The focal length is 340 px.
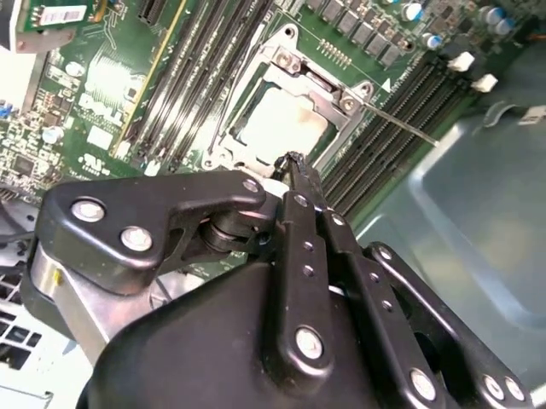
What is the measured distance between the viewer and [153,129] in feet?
0.686

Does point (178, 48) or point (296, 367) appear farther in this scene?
point (178, 48)

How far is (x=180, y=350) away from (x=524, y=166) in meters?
0.183

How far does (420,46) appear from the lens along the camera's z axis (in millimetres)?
193

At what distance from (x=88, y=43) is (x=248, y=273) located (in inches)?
6.89

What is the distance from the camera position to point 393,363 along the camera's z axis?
0.228ft

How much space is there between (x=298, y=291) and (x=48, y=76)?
0.203 m

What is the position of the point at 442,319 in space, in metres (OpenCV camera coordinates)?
(0.051, 0.035, 0.101)

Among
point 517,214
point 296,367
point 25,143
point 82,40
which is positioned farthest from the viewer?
point 25,143

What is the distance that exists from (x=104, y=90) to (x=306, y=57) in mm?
121

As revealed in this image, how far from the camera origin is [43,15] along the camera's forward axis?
126 millimetres

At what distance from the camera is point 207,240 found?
11.3 centimetres

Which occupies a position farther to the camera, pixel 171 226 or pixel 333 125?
pixel 333 125

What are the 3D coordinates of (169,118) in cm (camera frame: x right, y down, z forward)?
(-6.3, -5.1, 20.7)

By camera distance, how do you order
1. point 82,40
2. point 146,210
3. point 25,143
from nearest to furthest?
point 146,210, point 82,40, point 25,143

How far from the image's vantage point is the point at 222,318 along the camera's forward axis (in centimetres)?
7.1

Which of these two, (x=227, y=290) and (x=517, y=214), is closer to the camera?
(x=227, y=290)

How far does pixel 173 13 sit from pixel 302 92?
8.2 cm

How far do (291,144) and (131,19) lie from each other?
113mm

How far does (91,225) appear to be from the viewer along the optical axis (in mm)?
70

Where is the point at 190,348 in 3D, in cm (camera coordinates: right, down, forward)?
(-1.5, 2.7, 6.1)

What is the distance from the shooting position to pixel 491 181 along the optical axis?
17.9 cm

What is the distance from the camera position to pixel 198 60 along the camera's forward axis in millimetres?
190
